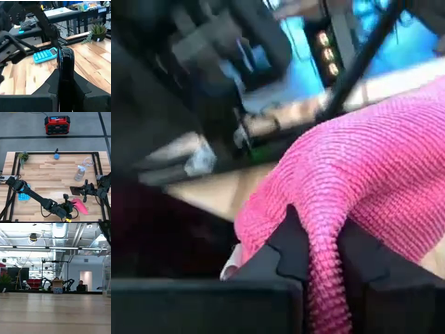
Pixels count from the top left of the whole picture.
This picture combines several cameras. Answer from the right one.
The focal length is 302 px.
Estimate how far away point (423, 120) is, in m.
0.11
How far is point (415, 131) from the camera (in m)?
0.10
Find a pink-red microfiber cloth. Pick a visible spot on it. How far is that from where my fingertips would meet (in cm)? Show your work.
Where the fingertips would meet: pixel (316, 223), depth ≈ 11.0 cm
Pink-red microfiber cloth: pixel (397, 172), depth ≈ 9.9 cm
Ahead = object depth − fingertip depth = 9.9 − 11.0 = -1.1 cm
Right of the fingertips ≈ 2.6 cm
Down from the fingertips ≈ -1.9 cm
Straight-line distance = √(ahead² + right² + down²) = √((-1.1)² + 2.6² + (-1.9)²) = 3.4 cm
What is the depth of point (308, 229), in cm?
8.2
